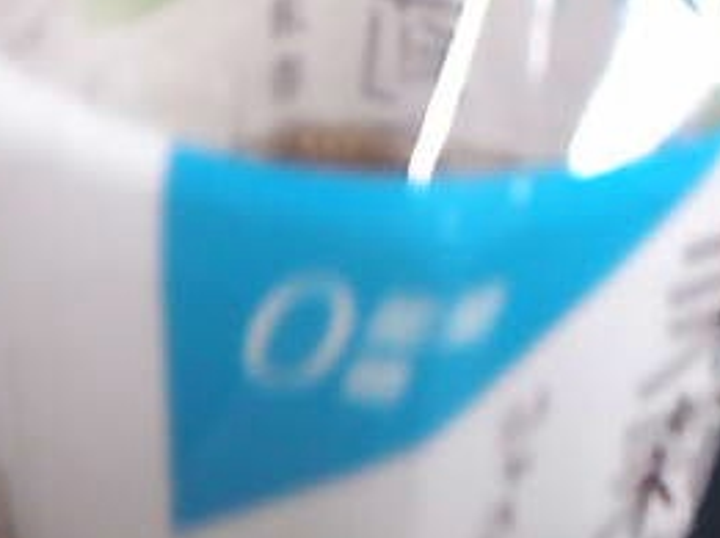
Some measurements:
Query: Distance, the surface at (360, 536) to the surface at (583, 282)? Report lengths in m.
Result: Measured in 3D, the distance from the surface at (360, 536) to the surface at (583, 282) is 0.028 m.
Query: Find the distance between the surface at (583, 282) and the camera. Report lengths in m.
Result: Judging by eye, the surface at (583, 282) is 0.104 m from the camera.
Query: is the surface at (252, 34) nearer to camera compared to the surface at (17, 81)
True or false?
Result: false
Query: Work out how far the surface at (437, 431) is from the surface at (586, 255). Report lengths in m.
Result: The surface at (437, 431) and the surface at (586, 255) are 0.021 m apart.
